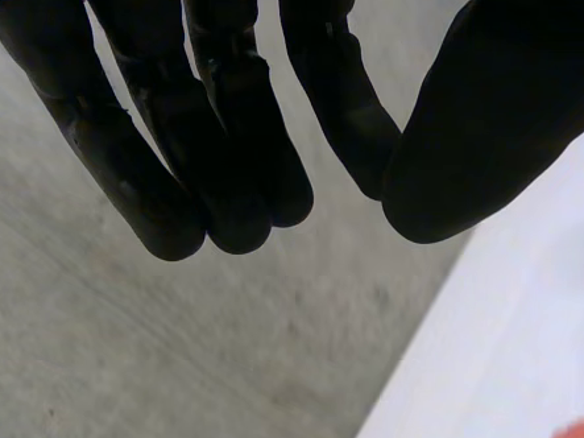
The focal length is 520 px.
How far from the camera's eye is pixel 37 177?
1.910ft

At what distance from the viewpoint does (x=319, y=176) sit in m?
0.715

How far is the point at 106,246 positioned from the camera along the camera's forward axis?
0.591 meters

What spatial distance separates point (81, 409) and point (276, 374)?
8.86 inches

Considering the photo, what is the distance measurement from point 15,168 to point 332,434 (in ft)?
1.606

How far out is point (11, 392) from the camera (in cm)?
52.2

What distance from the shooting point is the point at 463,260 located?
0.756 meters

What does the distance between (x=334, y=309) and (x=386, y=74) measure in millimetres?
370

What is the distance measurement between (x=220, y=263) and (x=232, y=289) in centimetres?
3.6

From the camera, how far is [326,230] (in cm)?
69.9

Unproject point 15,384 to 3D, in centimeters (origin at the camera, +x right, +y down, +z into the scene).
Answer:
(-28.7, 17.2, 52.4)

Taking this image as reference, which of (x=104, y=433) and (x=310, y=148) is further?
(x=310, y=148)

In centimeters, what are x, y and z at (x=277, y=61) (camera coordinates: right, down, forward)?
(-2.0, -21.6, 73.1)

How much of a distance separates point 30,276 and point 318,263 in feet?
1.122

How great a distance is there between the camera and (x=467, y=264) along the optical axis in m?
0.741

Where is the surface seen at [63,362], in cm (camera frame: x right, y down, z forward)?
(-24.5, 15.4, 54.6)

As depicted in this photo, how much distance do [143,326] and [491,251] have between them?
0.479 metres

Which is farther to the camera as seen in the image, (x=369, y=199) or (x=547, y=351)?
(x=369, y=199)

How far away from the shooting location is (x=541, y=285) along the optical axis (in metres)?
0.598

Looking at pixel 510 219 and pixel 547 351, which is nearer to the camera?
pixel 547 351

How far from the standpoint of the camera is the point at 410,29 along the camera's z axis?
841 millimetres
